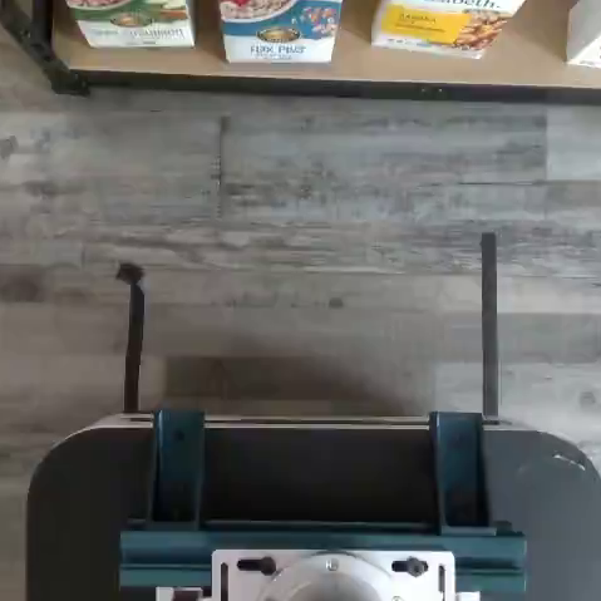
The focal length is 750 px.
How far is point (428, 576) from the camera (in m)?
0.588
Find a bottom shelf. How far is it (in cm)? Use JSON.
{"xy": [350, 69], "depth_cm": 91.4}
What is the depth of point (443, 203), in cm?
98.2
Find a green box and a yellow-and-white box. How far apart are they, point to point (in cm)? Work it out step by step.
Green box: at (132, 23), depth ≈ 83.9 cm
Yellow-and-white box: at (446, 28), depth ≈ 83.4 cm
Difference across the image ≈ 34.4 cm
Depth difference = 83.9 − 83.4 = 0.5 cm
Total distance = √(difference across the image² + depth difference²) = √(34.4² + 0.5²) = 34.4 cm
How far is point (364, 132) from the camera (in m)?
0.987
